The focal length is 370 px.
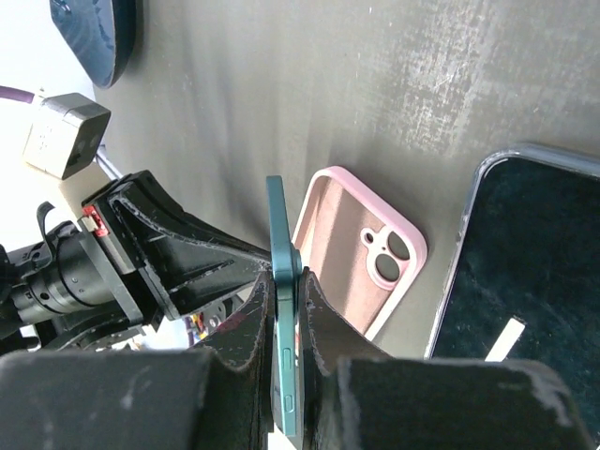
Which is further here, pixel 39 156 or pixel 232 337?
pixel 39 156

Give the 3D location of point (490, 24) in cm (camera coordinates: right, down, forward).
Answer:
(6.6, -7.0, 12.5)

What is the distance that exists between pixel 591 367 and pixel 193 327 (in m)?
0.439

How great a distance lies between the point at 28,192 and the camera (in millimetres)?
570

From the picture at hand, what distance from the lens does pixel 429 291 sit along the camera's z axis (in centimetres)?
18.2

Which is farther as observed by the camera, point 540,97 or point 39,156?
point 39,156

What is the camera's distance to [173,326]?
0.579m

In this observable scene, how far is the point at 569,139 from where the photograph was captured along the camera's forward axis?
0.119 metres

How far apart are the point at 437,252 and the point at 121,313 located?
29.9 cm

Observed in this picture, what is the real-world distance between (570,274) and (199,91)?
0.883 feet

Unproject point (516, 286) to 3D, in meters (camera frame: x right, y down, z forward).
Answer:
(0.082, 0.022, 0.139)

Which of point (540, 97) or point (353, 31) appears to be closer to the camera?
point (540, 97)

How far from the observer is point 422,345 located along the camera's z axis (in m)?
0.198

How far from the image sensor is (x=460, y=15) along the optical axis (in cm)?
13.2

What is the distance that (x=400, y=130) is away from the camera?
16.5cm

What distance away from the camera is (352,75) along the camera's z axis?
0.175 meters

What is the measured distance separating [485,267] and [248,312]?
0.100m

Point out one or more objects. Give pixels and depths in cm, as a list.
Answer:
- pink case [349, 251]: 21.8 cm
- phone [278, 220]: 14.7 cm
